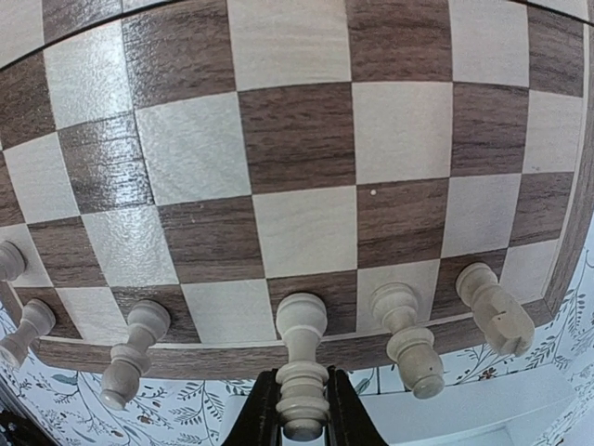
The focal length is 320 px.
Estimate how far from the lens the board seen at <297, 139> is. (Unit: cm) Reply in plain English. The estimated depth of the board seen at <297, 139> from the camera is 8.5 centimetres.
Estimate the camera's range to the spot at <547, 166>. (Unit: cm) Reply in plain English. The spot at <547, 166> has a depth from the camera of 9.0 centimetres.
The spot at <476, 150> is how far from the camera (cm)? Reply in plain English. Measured from the camera, the spot at <476, 150> is 8.7 centimetres away.
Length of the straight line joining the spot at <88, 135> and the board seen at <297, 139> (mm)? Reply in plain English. As the crow flies, the spot at <88, 135> to the board seen at <297, 139> is 64 millimetres.
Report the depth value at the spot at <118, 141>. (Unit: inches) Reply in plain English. The depth of the spot at <118, 141> is 3.2 inches.
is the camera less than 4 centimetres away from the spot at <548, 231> No.
